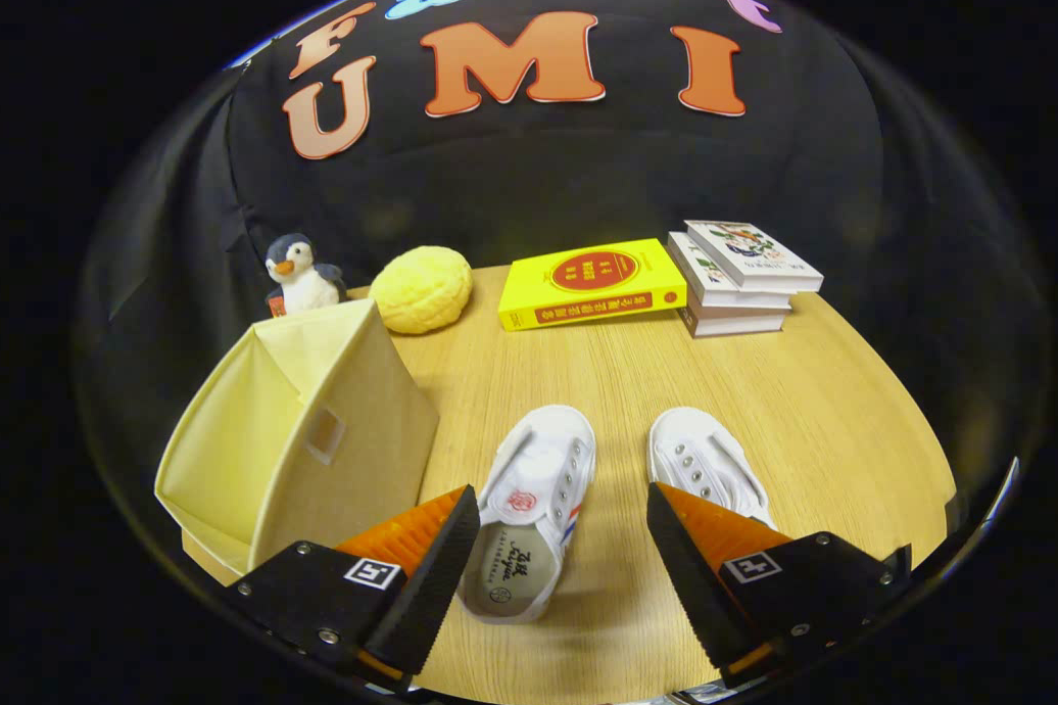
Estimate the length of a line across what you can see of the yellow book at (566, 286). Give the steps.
True size ≈ 26.3 cm
Edge pixels: (501, 295), (679, 271)
Size in the image = √((679 - 501)² + (295 - 271)²) = 180 px
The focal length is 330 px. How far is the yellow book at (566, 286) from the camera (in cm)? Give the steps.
Distance from the camera = focal length · true size / size in the image = 330 · 26.3 / 180 = 48.2 cm
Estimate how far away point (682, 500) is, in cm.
12.1
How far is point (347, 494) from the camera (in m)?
0.18
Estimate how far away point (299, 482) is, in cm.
13.5
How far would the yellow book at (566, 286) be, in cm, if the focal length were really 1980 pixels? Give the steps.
Distance from the camera = focal length · true size / size in the image = 1980 · 26.3 / 180 = 289.3 cm
